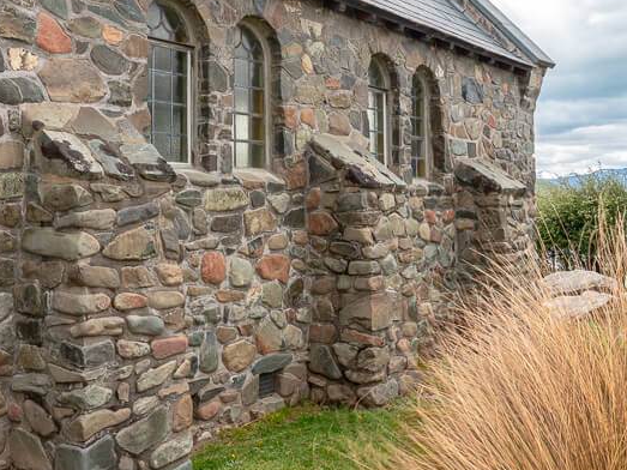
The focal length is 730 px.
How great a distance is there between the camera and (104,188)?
4942 millimetres

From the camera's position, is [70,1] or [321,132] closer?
[70,1]

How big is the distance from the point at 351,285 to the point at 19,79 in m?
3.98

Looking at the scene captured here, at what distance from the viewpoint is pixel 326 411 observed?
769 centimetres

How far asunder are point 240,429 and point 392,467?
10.1 feet

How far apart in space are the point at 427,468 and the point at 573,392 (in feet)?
2.90

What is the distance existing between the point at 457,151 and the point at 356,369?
4.32 m

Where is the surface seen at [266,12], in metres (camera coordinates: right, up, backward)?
(-0.48, 2.26, -7.27)

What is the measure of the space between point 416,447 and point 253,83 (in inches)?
163

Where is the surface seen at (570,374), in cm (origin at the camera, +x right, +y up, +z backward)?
(120, -65, -357)

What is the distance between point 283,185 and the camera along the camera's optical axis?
7.63 metres

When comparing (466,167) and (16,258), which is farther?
(466,167)

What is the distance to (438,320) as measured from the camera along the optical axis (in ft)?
32.6

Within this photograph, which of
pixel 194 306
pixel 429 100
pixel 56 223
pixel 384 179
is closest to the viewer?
pixel 56 223

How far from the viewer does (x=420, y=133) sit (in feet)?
34.0

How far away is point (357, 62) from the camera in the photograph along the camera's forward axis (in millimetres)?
8687

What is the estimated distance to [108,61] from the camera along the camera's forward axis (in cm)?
570

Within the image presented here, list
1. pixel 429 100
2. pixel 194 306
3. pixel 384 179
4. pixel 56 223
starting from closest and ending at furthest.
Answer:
pixel 56 223
pixel 194 306
pixel 384 179
pixel 429 100

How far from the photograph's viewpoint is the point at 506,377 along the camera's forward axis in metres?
3.82

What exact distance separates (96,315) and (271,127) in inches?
133

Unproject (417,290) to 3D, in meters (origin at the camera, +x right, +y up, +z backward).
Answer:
(1.35, -0.71, -9.72)

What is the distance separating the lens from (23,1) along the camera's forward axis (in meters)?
5.12
